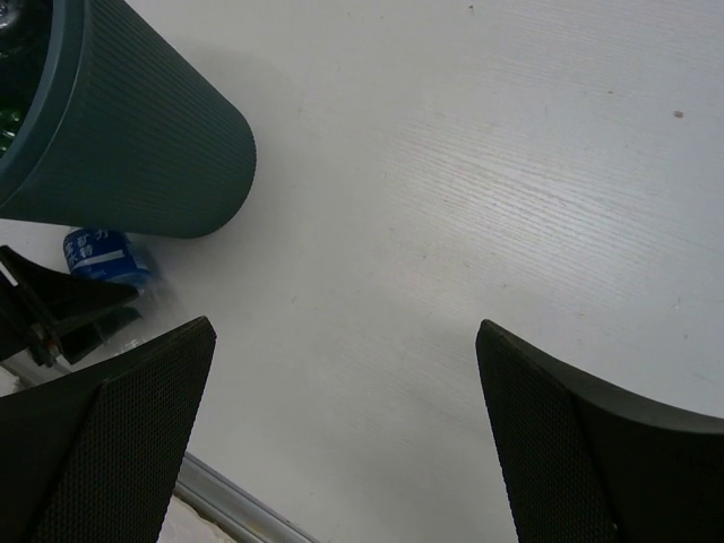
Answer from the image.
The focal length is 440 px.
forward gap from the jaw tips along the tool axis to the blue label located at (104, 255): 0.22 m
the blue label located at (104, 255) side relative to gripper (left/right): left
